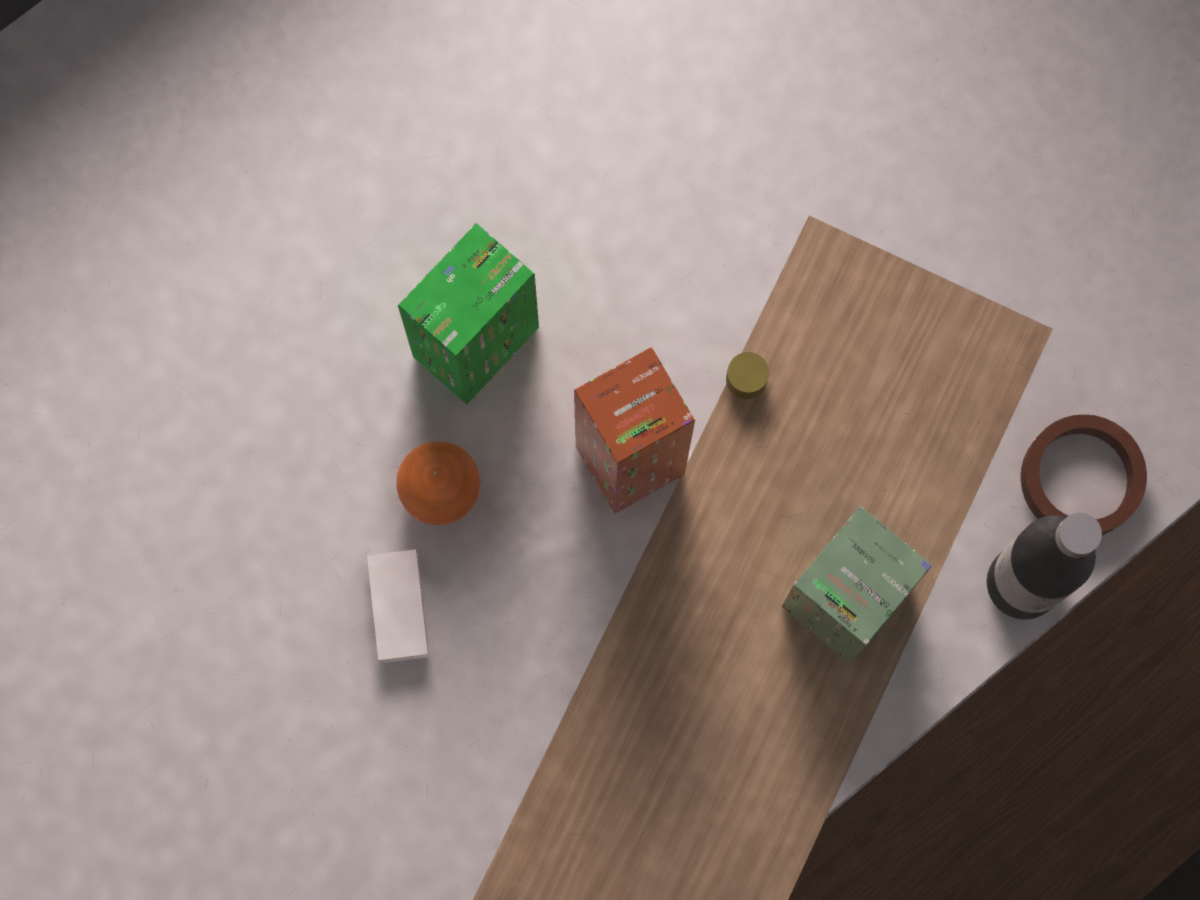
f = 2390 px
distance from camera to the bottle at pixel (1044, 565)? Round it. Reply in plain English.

The depth is 1.8 meters.

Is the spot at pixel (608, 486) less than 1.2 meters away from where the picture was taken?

No.

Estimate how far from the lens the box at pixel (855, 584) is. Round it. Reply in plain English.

1.8 meters or so.

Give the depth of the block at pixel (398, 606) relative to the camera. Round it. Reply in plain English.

Close to 1.9 meters.

